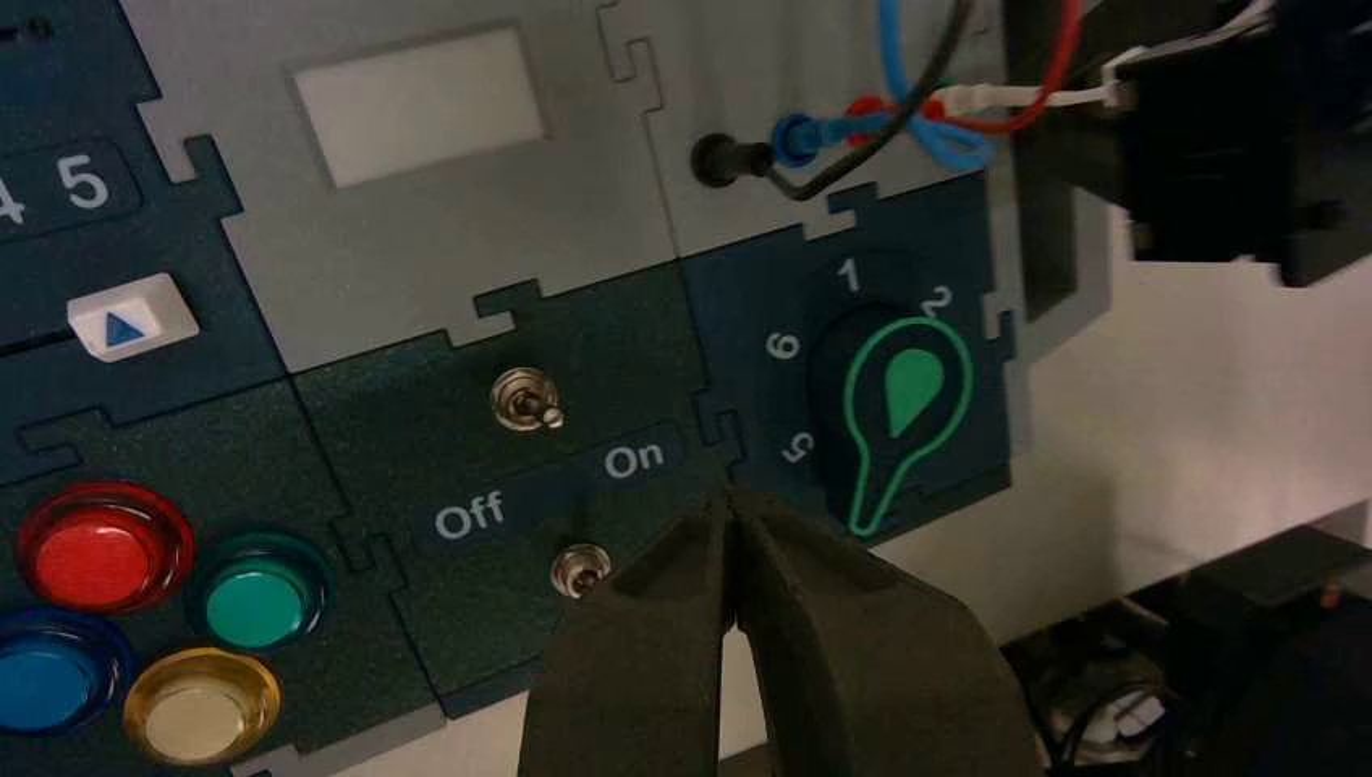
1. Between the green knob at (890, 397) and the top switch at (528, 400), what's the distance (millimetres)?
It comes to 98 millimetres.
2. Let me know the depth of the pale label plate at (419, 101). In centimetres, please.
It's 15.8 centimetres away.
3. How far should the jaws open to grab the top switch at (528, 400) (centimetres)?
1.8 centimetres, roughly.
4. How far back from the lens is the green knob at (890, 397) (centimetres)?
I'd say 19.3 centimetres.
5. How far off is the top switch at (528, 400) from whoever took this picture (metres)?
Estimated at 0.181 metres.
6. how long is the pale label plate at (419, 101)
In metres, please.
Approximately 0.049 metres.
